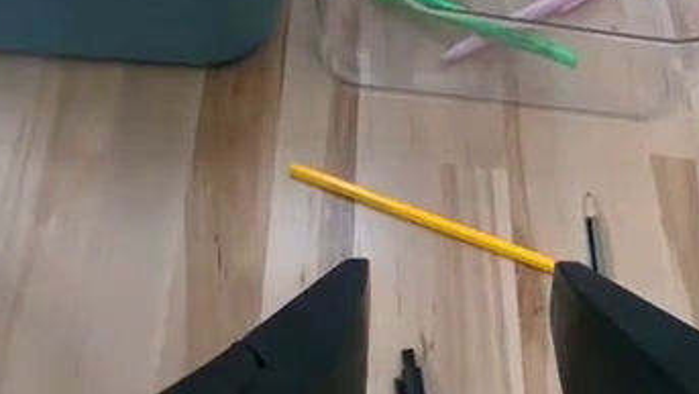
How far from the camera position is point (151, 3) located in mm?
319

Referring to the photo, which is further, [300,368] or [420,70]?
[420,70]

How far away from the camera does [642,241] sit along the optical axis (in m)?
0.370

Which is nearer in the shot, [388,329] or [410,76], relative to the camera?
[388,329]

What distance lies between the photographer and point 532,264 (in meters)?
0.354

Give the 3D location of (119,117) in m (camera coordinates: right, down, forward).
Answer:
(-0.122, -0.043, 0.366)

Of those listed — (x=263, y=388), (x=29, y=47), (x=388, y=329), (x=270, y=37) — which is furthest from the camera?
(x=270, y=37)

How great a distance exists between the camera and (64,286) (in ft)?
1.072

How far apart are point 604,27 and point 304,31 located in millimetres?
204

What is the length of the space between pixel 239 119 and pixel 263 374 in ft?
1.032

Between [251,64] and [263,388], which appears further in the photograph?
[251,64]

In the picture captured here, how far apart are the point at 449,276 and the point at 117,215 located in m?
0.172

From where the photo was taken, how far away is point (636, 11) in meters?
0.445

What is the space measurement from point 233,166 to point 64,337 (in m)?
0.115

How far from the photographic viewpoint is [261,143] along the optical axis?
36.8cm

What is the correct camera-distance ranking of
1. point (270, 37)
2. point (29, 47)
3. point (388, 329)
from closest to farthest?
point (388, 329)
point (29, 47)
point (270, 37)

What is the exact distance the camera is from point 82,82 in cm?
37.1

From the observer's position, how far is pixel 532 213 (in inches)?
14.55

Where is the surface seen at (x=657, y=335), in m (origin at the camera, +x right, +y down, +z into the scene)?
(0.037, 0.017, 0.076)

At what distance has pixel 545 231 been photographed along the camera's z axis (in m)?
0.366

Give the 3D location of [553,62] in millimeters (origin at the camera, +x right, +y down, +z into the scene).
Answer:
(112, -74, 350)

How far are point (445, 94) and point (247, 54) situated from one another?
0.391 ft

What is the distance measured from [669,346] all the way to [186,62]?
13.35 inches
